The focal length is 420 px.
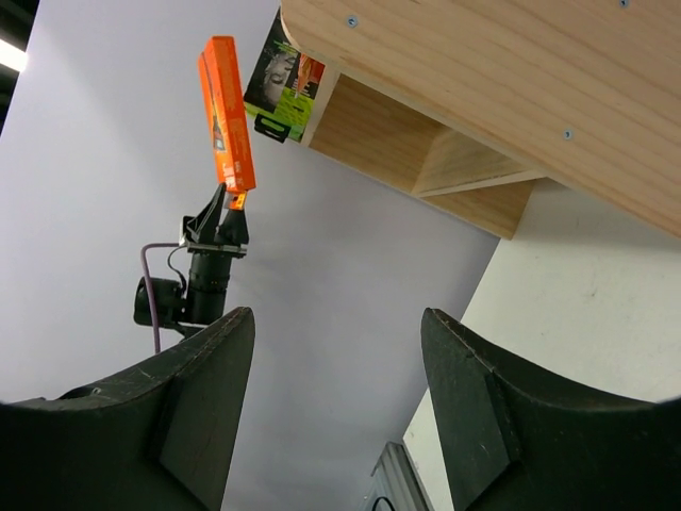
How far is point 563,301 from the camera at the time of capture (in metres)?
0.588

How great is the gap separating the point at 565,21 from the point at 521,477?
16.38 inches

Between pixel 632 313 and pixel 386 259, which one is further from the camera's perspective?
pixel 386 259

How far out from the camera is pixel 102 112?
29.01 inches

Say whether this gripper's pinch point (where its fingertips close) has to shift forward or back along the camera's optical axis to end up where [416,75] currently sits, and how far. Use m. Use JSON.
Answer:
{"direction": "forward", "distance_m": 0.196}

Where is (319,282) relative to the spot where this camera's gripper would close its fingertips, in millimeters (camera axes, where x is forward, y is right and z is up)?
(686, -34, -38)

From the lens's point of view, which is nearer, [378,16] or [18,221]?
[378,16]

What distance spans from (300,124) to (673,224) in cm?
45.9

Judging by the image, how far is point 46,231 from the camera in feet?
2.498

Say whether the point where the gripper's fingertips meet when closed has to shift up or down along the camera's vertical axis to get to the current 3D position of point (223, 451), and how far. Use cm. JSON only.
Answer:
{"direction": "down", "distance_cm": 3.4}

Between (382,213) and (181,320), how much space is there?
0.422 metres

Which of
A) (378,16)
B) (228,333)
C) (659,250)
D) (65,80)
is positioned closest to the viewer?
(228,333)

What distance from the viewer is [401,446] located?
2.858 feet

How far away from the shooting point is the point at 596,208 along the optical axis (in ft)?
1.971

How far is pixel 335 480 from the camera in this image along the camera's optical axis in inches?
36.19

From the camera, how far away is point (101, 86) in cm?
72.9

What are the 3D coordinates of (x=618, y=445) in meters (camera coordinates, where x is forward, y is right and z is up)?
(0.047, 0.032, -0.022)

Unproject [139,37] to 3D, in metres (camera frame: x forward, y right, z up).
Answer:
(0.722, -0.346, 0.377)

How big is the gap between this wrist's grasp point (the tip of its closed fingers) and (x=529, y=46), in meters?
0.333

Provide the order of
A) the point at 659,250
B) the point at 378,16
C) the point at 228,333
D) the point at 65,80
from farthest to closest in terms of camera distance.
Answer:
the point at 65,80
the point at 659,250
the point at 378,16
the point at 228,333

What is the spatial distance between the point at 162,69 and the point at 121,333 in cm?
49.9

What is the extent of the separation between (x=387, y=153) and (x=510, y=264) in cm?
29.6

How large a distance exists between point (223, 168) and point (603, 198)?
42.5 cm

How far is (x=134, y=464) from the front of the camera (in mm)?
65

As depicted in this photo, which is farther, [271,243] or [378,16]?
[271,243]

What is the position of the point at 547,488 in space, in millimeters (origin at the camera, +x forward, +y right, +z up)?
(62, 31, -35)

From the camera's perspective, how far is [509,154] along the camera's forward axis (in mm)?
373
